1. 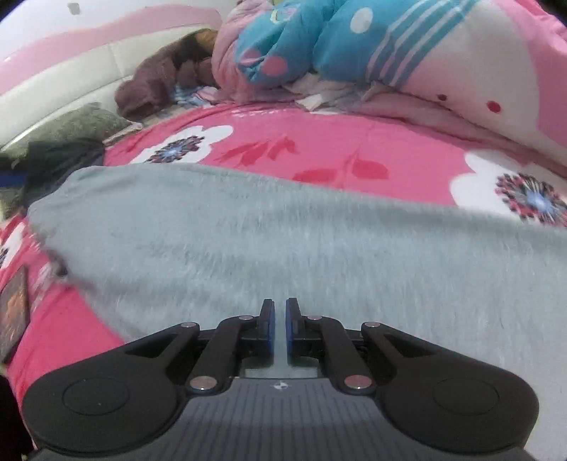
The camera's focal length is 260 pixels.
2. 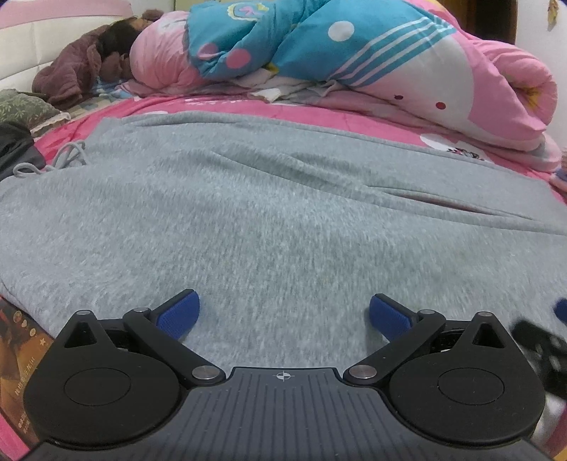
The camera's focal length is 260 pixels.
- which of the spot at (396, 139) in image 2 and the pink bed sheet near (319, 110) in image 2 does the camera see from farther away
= pink bed sheet near (319, 110) in image 2
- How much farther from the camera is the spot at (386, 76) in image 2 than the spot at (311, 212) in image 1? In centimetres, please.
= 21.4
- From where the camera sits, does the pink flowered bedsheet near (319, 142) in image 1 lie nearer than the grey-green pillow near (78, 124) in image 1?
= Yes.
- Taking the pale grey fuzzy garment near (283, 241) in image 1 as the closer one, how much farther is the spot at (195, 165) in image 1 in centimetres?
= 12.1
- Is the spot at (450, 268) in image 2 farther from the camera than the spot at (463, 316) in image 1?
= Yes.
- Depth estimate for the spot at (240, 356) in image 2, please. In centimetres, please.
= 11.9
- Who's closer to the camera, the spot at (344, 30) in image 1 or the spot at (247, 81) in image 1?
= spot at (344, 30) in image 1
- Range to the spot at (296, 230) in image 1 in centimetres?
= 22.7
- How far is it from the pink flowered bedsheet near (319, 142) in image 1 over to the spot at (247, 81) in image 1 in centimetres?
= 37.8
